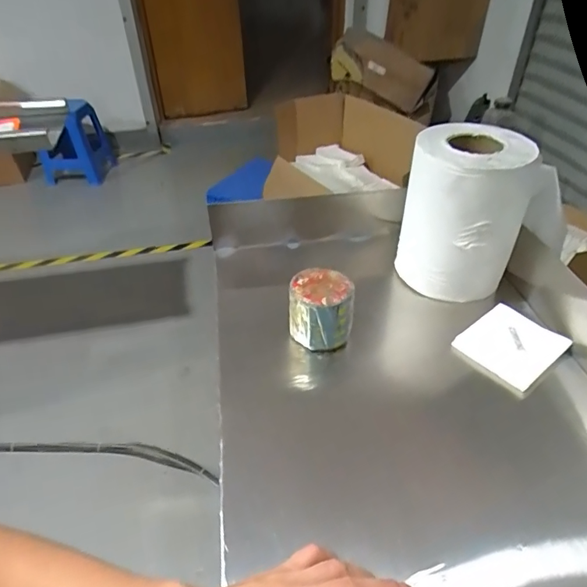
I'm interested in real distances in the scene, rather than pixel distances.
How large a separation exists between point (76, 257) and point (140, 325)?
30.70 inches

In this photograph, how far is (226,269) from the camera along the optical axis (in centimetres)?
88.9

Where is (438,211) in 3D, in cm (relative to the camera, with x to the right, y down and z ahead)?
(21.5, -12.1, 67.3)

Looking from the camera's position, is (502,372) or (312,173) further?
(312,173)

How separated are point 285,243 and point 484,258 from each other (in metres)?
0.355

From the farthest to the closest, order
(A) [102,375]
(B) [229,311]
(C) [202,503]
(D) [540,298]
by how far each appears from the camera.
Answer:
(A) [102,375] > (C) [202,503] > (B) [229,311] > (D) [540,298]

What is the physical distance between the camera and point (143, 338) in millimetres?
1905

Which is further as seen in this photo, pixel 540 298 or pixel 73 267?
pixel 73 267

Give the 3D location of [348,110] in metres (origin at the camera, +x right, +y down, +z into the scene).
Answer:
(0.278, -0.922, 2.289)

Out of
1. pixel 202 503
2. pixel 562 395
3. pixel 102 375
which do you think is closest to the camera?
pixel 562 395

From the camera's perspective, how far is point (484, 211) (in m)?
0.628

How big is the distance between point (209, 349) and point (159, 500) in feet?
1.996

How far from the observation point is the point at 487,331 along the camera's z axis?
66.7cm

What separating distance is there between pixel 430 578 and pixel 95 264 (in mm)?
2419

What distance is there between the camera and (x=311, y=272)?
649 mm

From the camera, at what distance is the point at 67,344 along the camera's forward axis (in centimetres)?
189.7

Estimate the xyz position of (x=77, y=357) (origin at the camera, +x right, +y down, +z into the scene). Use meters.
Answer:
(-0.909, 0.271, 1.907)

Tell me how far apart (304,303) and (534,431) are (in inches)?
20.61

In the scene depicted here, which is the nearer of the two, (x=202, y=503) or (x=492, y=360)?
(x=492, y=360)

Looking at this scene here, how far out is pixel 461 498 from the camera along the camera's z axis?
2.837 ft

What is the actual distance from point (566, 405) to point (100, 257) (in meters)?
2.272

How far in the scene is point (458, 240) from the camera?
66.5cm

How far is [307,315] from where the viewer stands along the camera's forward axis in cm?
62.0
